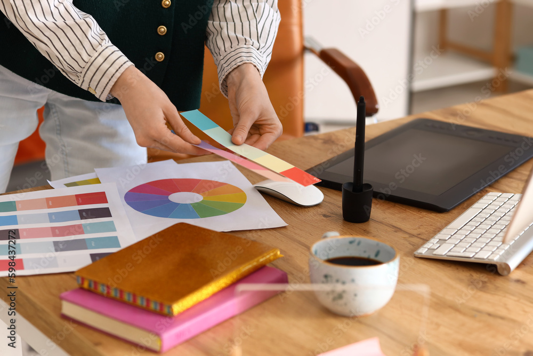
In the depth comparison of point column 188, row 147 and the pink book at pixel column 160, row 324, the closer one is the pink book at pixel column 160, row 324.
The orange book at pixel column 175, row 267 and the ceramic cup at pixel column 353, row 278 are 18 cm apart.
The camera sees the white computer mouse at a depth of 106 cm.
The stylus holder appears at a camera distance of 99 cm.
Relative to the camera, the ceramic cup sits at a depth of 77 cm.
